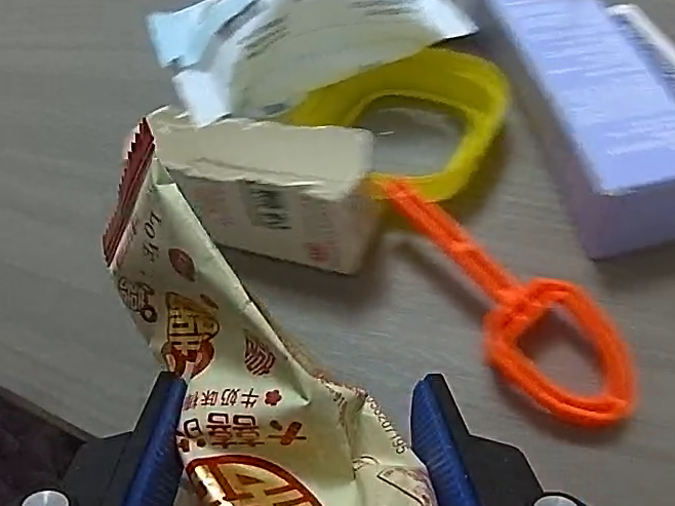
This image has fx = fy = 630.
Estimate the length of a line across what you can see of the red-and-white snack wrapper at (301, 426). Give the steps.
True span: about 3.4 cm
Edge pixels: (197, 490), (361, 390)
Apparent span = sqrt((361 - 197)^2 + (490 - 390)^2) = 192 px
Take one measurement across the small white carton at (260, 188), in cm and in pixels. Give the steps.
True span: about 4.2 cm
Edge pixels: (254, 251), (268, 122)
Apparent span = sqrt((268 - 254)^2 + (251 - 122)^2) = 130 px
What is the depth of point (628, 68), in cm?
19.1
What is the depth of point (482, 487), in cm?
8.4
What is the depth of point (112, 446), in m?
0.09
